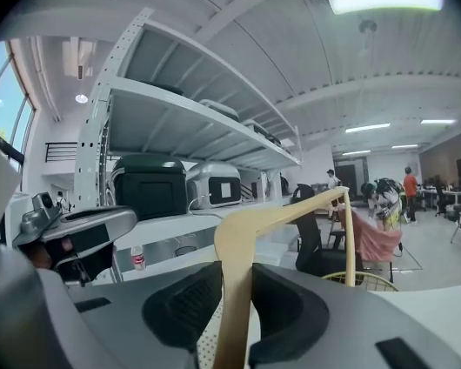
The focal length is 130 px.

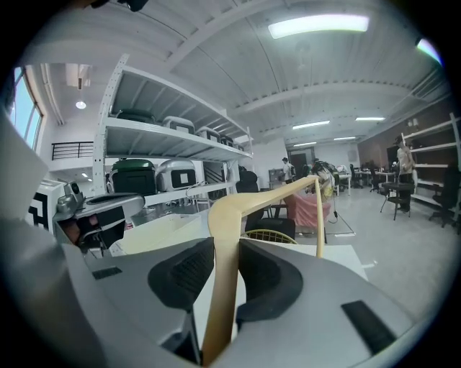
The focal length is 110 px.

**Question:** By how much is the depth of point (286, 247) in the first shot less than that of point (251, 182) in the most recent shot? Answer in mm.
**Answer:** 419

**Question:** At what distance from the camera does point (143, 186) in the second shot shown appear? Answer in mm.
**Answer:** 588

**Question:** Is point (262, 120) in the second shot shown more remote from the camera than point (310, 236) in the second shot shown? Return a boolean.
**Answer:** True

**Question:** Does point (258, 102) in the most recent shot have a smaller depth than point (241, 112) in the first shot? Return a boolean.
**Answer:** False

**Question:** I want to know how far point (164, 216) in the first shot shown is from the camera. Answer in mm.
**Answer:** 452

